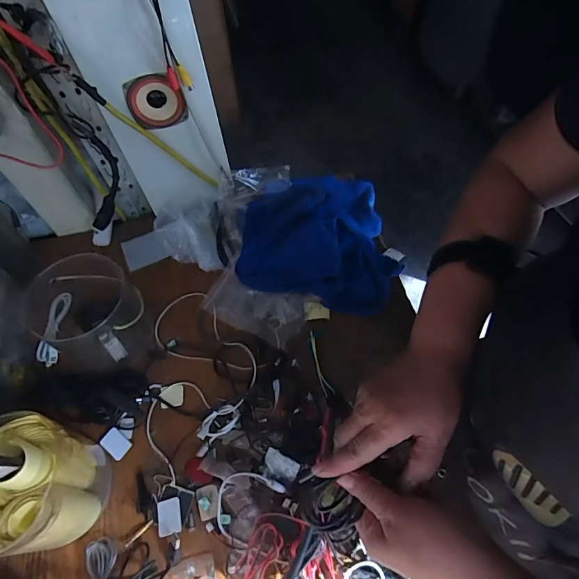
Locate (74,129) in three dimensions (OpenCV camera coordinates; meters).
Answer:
(-0.306, -0.228, 0.560)

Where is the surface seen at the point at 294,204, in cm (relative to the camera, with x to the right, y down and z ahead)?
(0.7, -13.5, 62.5)

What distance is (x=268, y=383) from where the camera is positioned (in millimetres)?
509

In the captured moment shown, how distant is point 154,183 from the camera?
0.703 m

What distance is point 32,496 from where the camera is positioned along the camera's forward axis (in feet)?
1.318

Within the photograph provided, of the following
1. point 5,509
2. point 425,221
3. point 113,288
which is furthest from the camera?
point 425,221

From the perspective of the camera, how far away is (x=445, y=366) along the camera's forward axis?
308 millimetres

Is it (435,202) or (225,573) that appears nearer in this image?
(225,573)

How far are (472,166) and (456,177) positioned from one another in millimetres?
85

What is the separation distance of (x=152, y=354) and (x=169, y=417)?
99 millimetres

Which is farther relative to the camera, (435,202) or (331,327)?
(435,202)

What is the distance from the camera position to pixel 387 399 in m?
0.304

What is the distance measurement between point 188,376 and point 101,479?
0.516 feet

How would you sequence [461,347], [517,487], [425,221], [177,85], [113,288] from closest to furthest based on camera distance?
1. [517,487]
2. [461,347]
3. [177,85]
4. [113,288]
5. [425,221]

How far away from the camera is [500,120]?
5.465 feet

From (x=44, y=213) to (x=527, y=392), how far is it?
28.58 inches

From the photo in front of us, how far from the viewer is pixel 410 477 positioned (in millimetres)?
299

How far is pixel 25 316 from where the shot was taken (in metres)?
0.501

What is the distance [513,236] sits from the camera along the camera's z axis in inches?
13.31

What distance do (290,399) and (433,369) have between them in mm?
239

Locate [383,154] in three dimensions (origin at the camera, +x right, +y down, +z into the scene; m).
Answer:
(0.430, -0.617, 1.790)

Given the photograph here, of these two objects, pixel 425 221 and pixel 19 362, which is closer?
pixel 19 362

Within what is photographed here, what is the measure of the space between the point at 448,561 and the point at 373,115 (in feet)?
6.473
